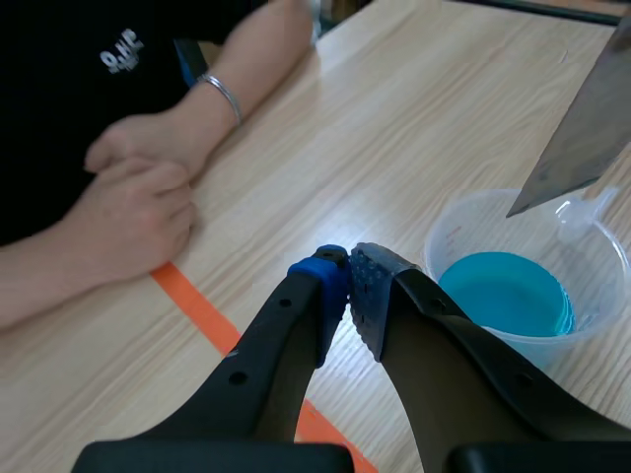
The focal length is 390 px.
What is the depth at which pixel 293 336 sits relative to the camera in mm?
79

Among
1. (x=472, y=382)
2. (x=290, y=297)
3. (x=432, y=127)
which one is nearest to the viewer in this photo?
(x=472, y=382)

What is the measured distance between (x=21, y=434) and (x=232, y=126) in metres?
0.33

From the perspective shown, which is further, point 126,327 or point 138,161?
point 138,161

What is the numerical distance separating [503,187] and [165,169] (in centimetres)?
29.1

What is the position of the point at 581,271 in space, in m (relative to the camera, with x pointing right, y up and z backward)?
(0.146, -0.015, -0.213)

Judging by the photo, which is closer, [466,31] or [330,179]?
[330,179]

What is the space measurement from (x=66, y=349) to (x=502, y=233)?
0.34 m

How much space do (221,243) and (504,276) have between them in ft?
0.76

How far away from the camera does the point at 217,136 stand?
1.376 ft

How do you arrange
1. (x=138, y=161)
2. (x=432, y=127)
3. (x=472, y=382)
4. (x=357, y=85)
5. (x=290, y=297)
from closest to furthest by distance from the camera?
(x=472, y=382)
(x=290, y=297)
(x=138, y=161)
(x=432, y=127)
(x=357, y=85)

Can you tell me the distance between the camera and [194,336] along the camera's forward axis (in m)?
0.30

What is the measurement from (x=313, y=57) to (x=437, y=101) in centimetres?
19.7

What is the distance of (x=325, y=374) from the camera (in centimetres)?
26.2

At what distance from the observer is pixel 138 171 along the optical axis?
1.110 ft

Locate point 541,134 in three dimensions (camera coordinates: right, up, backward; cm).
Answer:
(20.9, 10.3, -35.9)

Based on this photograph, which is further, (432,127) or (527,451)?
(432,127)

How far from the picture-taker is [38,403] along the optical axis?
0.945ft

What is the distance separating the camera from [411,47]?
0.49 meters

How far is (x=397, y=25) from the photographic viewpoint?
52.8 centimetres

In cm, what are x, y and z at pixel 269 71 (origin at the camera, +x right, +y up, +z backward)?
(-5.8, 20.6, -46.1)

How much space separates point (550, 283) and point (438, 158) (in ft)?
0.55

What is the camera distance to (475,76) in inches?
16.89
